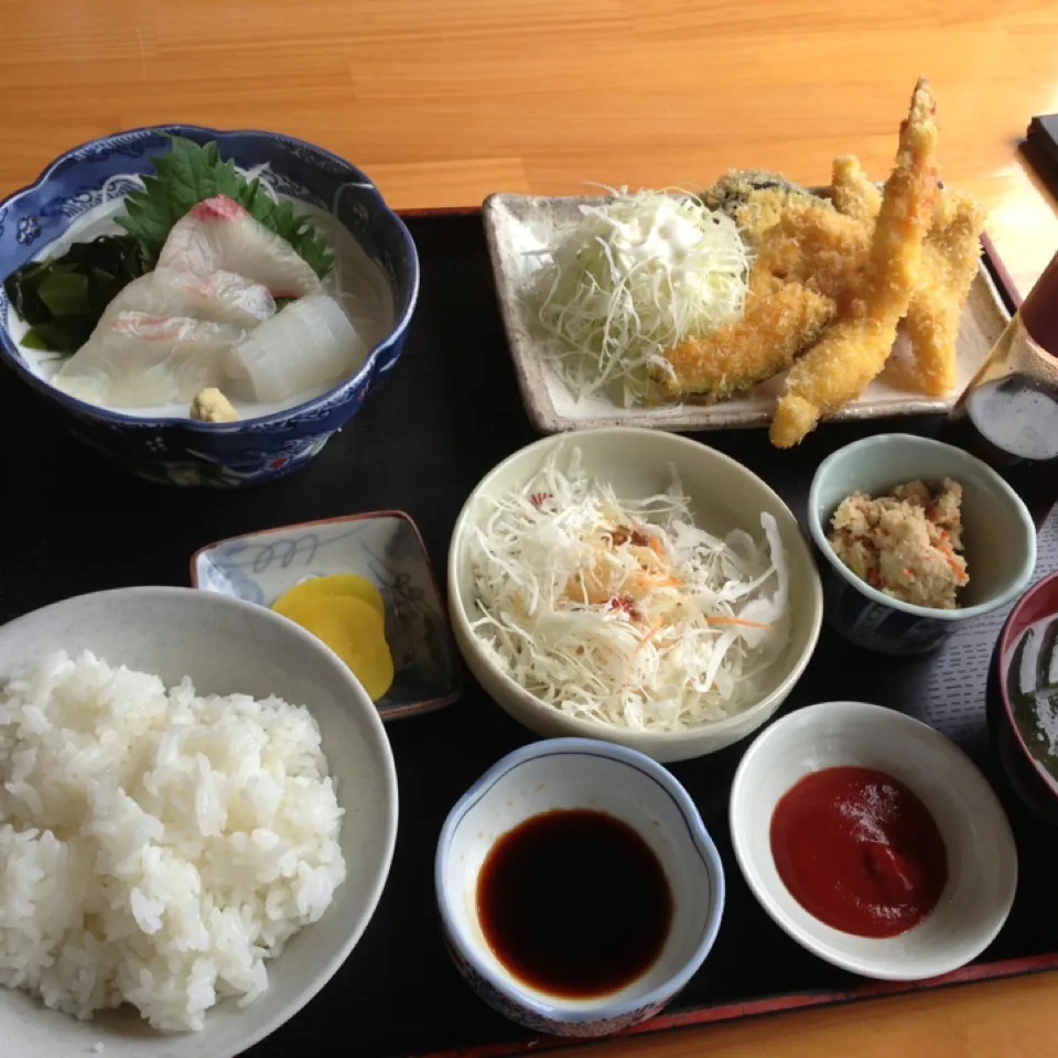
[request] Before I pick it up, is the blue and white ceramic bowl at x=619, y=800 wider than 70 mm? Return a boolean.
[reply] True
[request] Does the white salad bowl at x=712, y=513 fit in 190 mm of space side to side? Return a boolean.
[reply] True
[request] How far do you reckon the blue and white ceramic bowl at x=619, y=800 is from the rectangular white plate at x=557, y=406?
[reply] 178 mm
